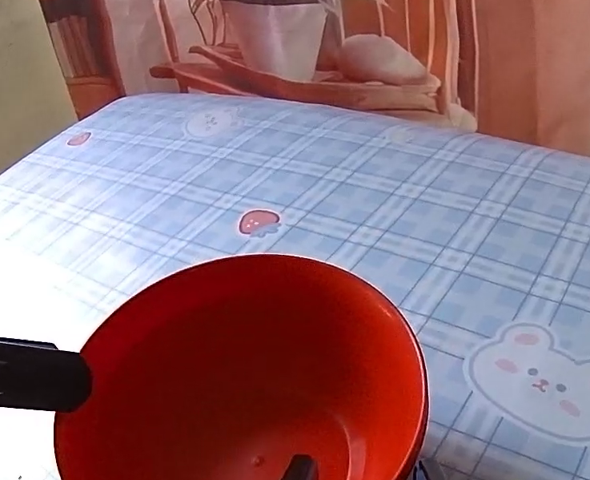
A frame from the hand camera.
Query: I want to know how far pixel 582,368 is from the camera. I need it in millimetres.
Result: 235 millimeters
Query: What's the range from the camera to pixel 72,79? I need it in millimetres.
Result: 956 millimeters
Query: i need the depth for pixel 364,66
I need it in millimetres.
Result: 567 millimeters
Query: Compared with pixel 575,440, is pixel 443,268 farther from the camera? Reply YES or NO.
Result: YES
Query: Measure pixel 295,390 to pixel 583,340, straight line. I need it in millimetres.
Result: 143 millimeters
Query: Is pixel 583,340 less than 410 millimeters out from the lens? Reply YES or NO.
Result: YES
